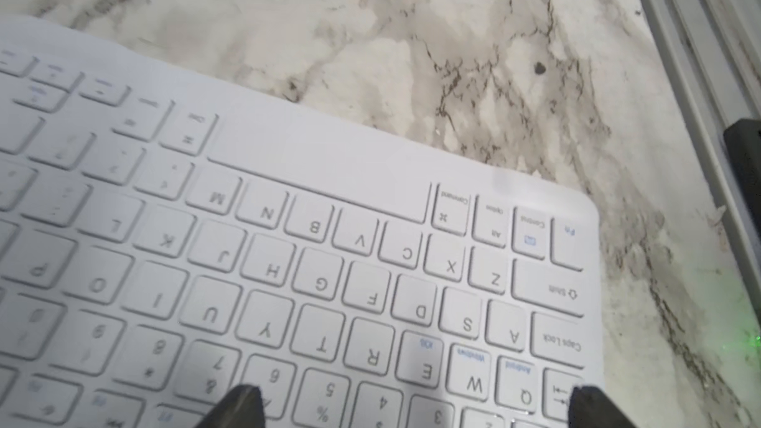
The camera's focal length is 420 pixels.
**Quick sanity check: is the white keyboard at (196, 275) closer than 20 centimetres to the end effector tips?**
Yes

